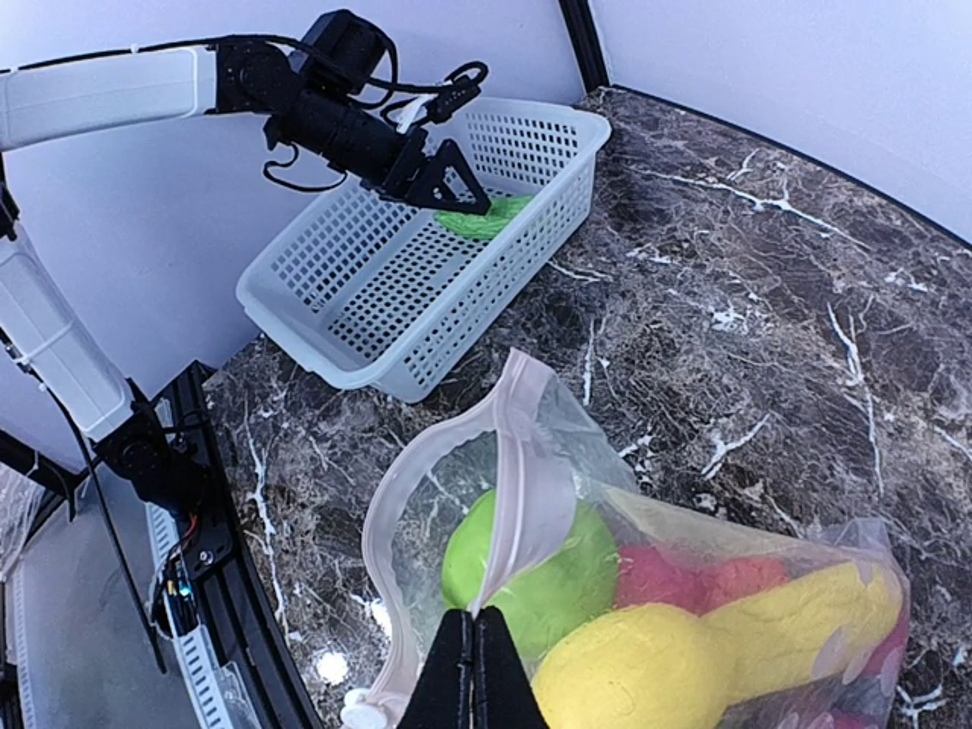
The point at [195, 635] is 0.0 cm above the table.
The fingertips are 25.7 cm off the table.
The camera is 35.7 cm above the table.
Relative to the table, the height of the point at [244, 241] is 8.4 cm.
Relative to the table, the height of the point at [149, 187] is 21.8 cm.
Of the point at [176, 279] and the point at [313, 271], the point at [313, 271] is lower.
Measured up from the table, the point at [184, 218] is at 16.0 cm.
